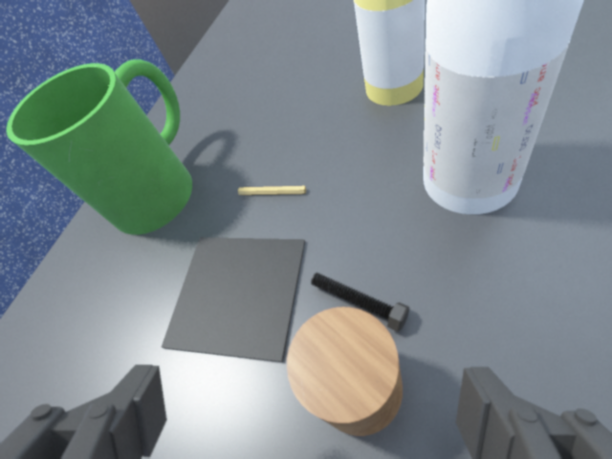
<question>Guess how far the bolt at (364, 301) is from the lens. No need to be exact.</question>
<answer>Maybe 195 millimeters.</answer>
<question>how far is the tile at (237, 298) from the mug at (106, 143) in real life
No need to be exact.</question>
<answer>Approximately 113 millimeters.</answer>
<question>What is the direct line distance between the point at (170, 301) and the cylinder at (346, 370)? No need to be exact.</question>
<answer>Just about 135 millimeters.</answer>
